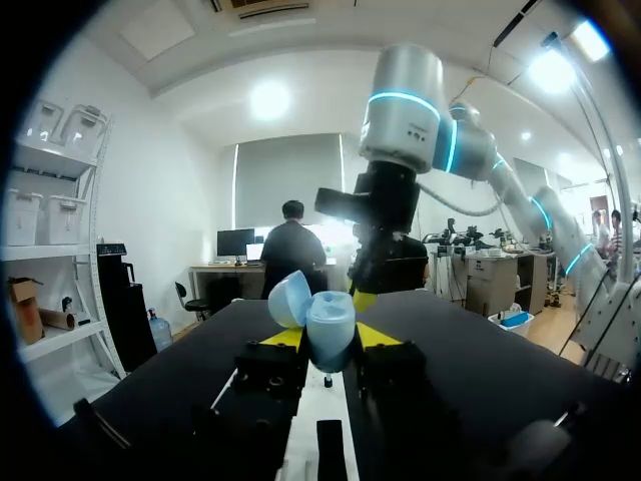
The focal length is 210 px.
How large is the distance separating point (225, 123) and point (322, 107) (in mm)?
1211

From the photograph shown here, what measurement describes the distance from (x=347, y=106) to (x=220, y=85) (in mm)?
1439

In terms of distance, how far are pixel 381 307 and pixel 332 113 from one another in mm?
2454

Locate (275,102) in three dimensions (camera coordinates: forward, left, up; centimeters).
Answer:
(188.9, 59.6, 157.4)

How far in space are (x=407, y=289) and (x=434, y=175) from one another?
6.607 feet

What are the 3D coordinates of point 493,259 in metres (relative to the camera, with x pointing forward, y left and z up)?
(1.294, -1.287, -0.109)

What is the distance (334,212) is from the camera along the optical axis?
0.230 meters

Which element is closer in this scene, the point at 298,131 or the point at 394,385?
the point at 394,385

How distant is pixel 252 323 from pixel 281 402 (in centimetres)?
47.4

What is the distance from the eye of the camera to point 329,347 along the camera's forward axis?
0.095 meters

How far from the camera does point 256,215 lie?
8.913ft

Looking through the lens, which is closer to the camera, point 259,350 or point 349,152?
point 259,350

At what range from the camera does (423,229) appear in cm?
274.9

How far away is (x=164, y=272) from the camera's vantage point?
1.642 metres

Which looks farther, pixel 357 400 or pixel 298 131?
pixel 298 131

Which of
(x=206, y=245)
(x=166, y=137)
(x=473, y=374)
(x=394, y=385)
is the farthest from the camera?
(x=206, y=245)

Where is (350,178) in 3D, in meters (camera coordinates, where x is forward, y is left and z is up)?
(2.758, -0.274, 0.900)

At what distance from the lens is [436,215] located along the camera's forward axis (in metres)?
2.720

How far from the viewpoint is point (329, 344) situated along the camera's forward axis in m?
0.095

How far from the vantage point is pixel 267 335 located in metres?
0.403

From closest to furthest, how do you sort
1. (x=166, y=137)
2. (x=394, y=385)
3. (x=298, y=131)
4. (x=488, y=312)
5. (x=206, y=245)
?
(x=394, y=385) → (x=488, y=312) → (x=166, y=137) → (x=206, y=245) → (x=298, y=131)

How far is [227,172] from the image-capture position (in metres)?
2.717

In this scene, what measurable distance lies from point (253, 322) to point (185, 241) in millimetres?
2141
